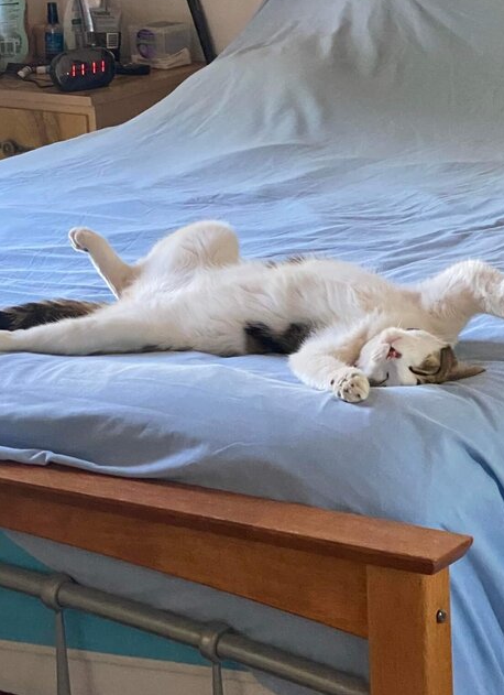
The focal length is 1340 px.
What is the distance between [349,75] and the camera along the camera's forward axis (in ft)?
9.02

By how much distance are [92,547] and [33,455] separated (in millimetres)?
117

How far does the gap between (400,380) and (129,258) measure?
763mm

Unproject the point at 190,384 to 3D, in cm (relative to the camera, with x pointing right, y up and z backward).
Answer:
(-6, -4, -135)

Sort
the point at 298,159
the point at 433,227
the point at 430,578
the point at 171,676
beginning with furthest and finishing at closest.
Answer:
1. the point at 298,159
2. the point at 433,227
3. the point at 171,676
4. the point at 430,578

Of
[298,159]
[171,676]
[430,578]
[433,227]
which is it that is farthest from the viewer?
[298,159]

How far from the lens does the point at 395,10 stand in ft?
9.15

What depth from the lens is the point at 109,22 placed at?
11.5 feet

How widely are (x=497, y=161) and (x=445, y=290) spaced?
0.96m

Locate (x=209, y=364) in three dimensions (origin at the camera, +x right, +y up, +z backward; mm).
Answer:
(-47, -18, -1477)

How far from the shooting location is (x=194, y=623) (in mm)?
1261

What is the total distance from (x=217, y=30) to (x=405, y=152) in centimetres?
110

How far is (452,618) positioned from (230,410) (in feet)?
0.95

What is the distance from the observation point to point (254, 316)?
62.1 inches

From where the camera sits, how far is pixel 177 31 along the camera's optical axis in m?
3.45

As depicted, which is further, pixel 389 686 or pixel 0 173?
pixel 0 173

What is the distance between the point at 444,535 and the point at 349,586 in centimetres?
9

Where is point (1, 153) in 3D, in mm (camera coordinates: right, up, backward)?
(-630, 487, -3350)

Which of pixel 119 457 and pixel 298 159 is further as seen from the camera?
pixel 298 159

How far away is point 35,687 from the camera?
55.0 inches

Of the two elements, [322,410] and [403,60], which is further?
[403,60]

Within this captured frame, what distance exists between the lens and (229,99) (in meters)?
2.78

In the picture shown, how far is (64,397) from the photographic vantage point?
139 cm
